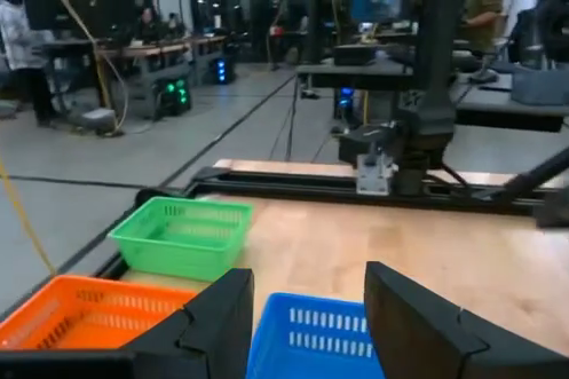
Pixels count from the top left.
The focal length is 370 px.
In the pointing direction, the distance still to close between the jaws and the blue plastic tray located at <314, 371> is 160 mm.
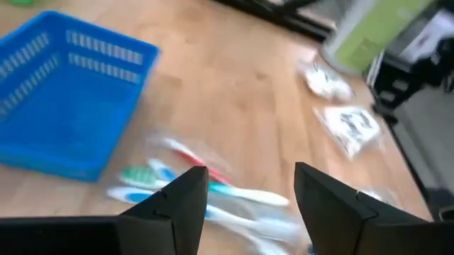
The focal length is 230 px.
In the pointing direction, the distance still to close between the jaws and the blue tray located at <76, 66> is 169 mm.
